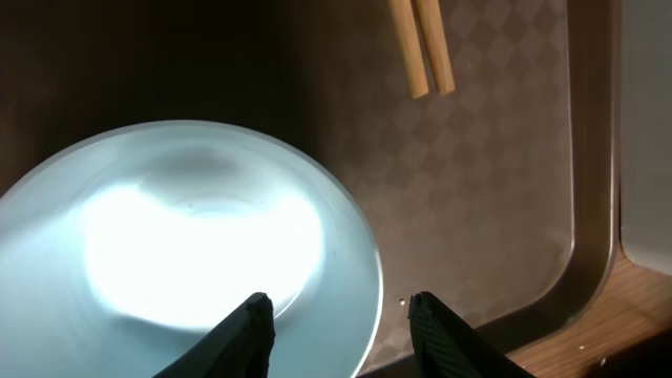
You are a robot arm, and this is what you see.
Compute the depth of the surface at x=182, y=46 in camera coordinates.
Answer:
12.7 cm
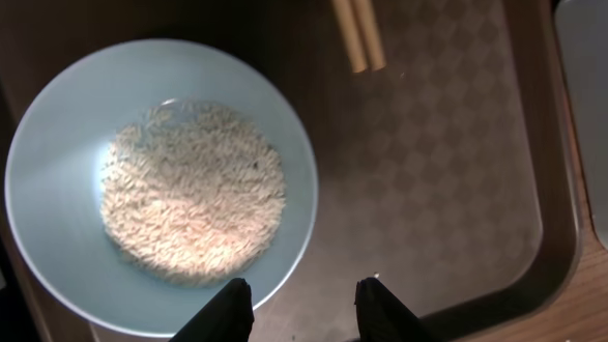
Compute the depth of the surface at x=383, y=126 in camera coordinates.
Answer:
18.9 cm
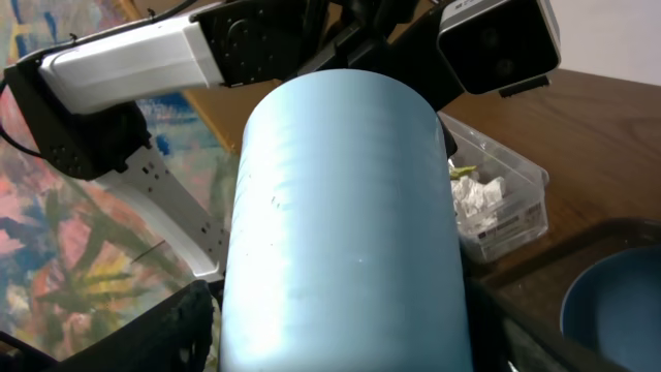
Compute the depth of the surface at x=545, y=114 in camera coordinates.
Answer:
65.3 cm
